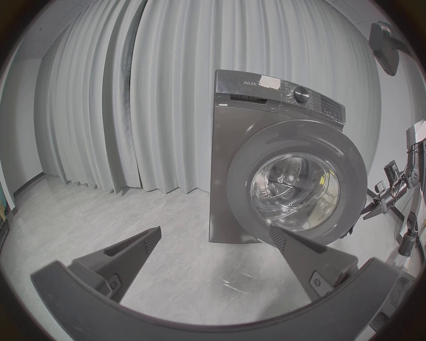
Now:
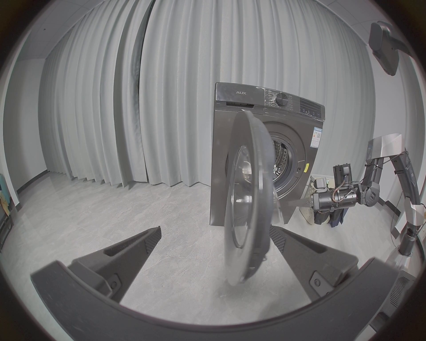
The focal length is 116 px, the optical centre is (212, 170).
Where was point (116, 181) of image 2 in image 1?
[108, 186]
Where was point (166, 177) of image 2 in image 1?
[161, 182]
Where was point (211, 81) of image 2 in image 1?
[210, 77]
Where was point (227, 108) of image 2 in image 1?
[231, 104]
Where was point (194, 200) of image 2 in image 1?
[191, 210]
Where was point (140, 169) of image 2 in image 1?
[133, 174]
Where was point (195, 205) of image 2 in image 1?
[192, 216]
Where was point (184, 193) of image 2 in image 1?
[180, 201]
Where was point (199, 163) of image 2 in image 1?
[198, 169]
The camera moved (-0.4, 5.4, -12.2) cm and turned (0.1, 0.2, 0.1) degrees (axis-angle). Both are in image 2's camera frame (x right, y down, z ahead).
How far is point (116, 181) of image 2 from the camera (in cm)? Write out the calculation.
Match in image 1: (108, 186)
Lens distortion: too large to triangulate
Depth by eye ≈ 100.2 cm
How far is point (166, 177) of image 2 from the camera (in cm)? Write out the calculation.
Match in image 1: (161, 182)
Lens distortion: small
With the camera's turn undone = (161, 182) rotated by (-0.1, -0.2, -0.1) degrees = (161, 182)
Disparity in x = 161 - 166 = -5 px, too small to triangulate
Depth by eye ≈ 113.8 cm
